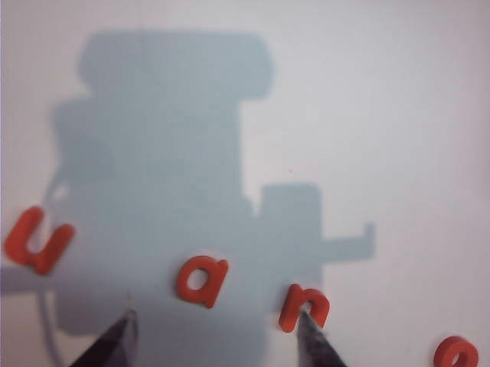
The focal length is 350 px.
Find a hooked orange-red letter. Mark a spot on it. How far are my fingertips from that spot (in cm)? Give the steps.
Where the fingertips would meet: pixel (216, 317), depth ≈ 9.6 cm
Hooked orange-red letter: pixel (217, 269), depth ≈ 16.8 cm
Forward = object depth − fingertip depth = 16.8 − 9.6 = 7.2 cm
Right of the fingertips ≈ -0.7 cm
Down from the fingertips ≈ 0.5 cm
Total distance = √(forward² + right² + down²) = √(7.2² + (-0.7)² + 0.5²) = 7.3 cm
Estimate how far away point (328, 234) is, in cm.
18.2
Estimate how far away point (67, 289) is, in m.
0.160
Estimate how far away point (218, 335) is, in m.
0.176
